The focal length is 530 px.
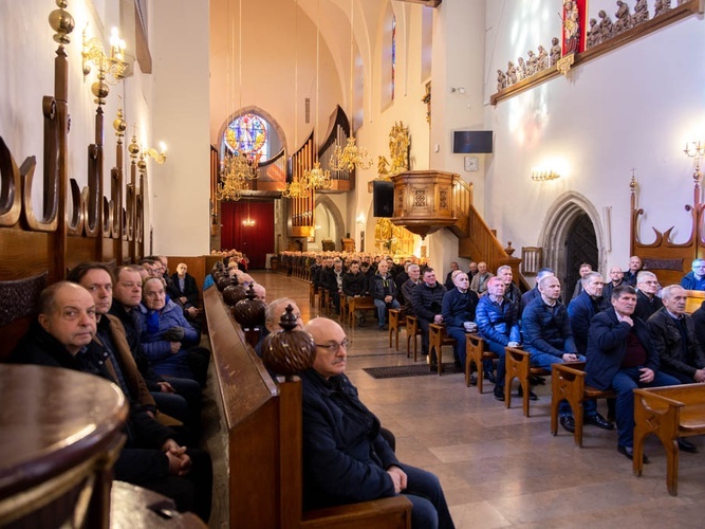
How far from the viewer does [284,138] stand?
26.2 meters

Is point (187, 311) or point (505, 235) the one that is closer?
point (187, 311)

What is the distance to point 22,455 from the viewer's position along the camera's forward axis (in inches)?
18.1

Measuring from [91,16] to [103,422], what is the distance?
5.07 m

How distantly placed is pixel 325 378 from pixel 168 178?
28.0ft

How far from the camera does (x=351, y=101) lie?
22.0 m

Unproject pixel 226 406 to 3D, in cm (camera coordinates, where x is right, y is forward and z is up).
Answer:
(-42, 180, -48)

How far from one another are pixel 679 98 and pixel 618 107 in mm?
1168

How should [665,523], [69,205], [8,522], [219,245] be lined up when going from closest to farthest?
[8,522] → [665,523] → [69,205] → [219,245]

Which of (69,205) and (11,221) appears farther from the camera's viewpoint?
(69,205)

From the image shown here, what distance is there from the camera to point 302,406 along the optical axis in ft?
6.00

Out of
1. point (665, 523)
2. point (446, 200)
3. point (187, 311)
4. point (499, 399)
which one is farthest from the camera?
point (446, 200)

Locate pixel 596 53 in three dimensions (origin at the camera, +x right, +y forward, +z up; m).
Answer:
(4.13, 8.89, 3.56)

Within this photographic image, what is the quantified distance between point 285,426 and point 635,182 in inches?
319

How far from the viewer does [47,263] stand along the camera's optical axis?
274cm

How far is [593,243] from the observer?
10036mm

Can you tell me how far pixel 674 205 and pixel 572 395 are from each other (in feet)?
16.3

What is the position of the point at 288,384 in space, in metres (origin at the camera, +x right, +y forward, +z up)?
(-0.20, 1.65, -0.37)

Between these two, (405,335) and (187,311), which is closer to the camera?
(187,311)

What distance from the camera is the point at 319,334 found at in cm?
204

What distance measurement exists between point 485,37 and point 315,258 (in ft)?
27.0

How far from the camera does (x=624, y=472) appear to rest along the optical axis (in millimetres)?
3403

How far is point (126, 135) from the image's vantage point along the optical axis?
7.00 m
